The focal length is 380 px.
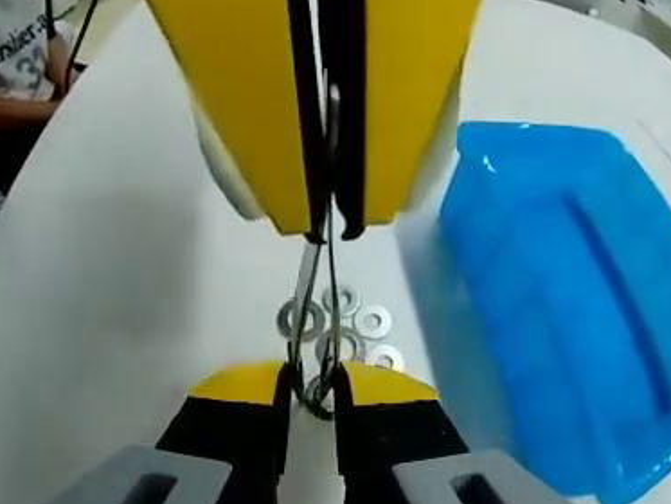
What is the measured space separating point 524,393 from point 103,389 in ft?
0.523

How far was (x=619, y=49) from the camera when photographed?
49.0cm

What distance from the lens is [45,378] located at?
0.117 meters

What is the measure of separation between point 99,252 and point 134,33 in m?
0.279

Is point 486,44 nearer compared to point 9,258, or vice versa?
point 9,258

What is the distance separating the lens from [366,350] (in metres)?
0.148

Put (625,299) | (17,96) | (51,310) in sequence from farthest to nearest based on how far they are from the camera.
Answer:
1. (17,96)
2. (625,299)
3. (51,310)

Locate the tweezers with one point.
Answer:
(315, 290)

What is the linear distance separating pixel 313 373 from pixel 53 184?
180mm

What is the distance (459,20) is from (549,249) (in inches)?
7.23

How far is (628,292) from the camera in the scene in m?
0.169

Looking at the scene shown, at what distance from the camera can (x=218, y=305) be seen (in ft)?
0.500

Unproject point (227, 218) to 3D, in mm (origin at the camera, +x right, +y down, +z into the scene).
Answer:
(-52, -15, 179)

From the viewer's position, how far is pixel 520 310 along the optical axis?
0.420 ft

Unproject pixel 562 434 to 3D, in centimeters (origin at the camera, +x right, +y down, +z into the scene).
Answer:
(7.5, 6.4, 10.0)

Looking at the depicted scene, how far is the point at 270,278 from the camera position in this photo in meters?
0.163

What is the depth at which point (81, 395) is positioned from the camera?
118 millimetres

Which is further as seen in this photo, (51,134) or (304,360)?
(51,134)
